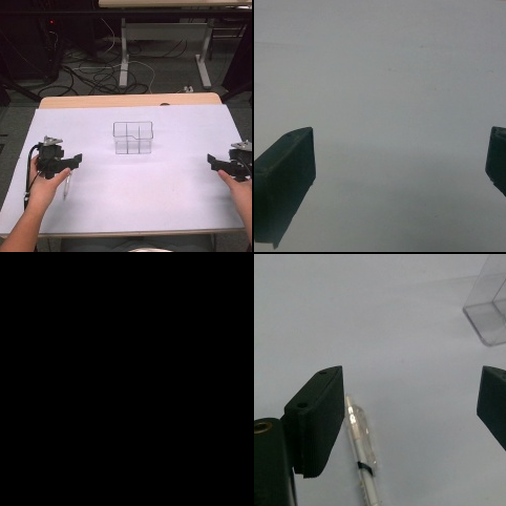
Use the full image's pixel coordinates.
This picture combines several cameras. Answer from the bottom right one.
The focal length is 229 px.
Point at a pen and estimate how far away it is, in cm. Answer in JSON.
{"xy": [359, 456], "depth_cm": 17.0}
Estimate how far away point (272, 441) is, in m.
0.06
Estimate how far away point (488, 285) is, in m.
0.23
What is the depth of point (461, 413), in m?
0.20
